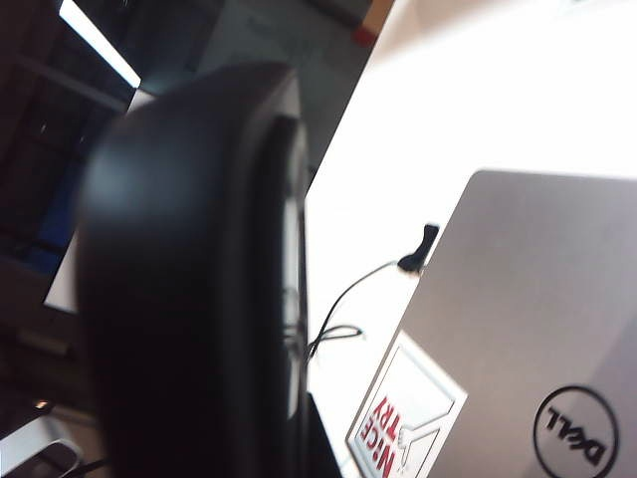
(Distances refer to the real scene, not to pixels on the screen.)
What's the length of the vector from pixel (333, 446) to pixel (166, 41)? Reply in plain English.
The Euclidean distance from pixel (333, 446) to pixel (166, 41) measures 3.51 m.
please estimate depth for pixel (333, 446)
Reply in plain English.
Pixel (333, 446) appears at a camera distance of 0.40 m.
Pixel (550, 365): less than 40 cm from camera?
Yes
